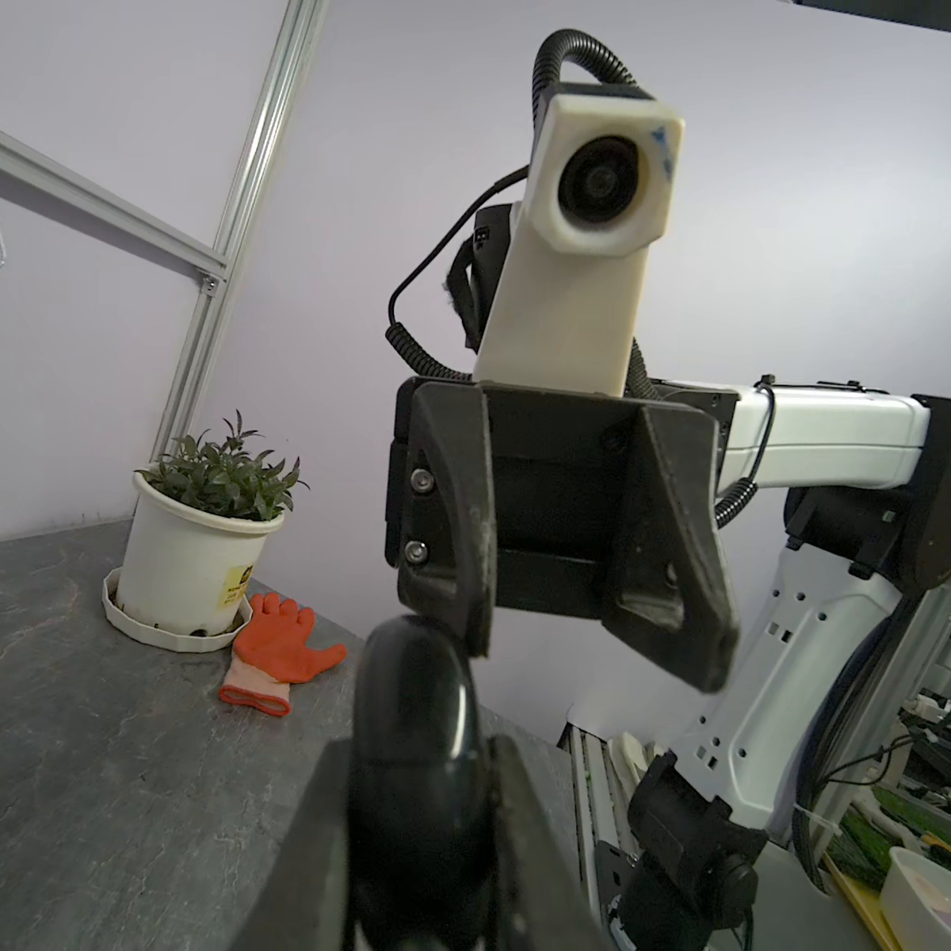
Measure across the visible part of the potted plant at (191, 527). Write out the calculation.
True span ≈ 13.3 cm
Opposite edges: (137, 502), (257, 557)
Apparent span = √((257 - 137)² + (557 - 502)²) = 132 px
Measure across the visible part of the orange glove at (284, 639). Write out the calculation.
True span ≈ 11.0 cm
Opposite edges: (249, 623), (335, 664)
Apparent span = √((335 - 249)² + (664 - 623)²) = 95 px
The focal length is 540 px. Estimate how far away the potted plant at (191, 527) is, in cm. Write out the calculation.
Depth = focal length · true span / apparent span = 540 · 13.3 / 132 = 54.4 cm
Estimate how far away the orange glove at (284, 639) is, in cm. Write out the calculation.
Depth = focal length · true span / apparent span = 540 · 11.0 / 95 = 62.5 cm
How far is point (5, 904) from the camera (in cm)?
29.7
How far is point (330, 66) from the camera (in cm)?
80.7
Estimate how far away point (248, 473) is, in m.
0.57
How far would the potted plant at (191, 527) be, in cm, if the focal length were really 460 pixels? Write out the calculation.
Depth = focal length · true span / apparent span = 460 · 13.3 / 132 = 46.3 cm
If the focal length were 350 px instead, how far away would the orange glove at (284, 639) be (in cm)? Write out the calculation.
Depth = focal length · true span / apparent span = 350 · 11.0 / 95 = 40.5 cm
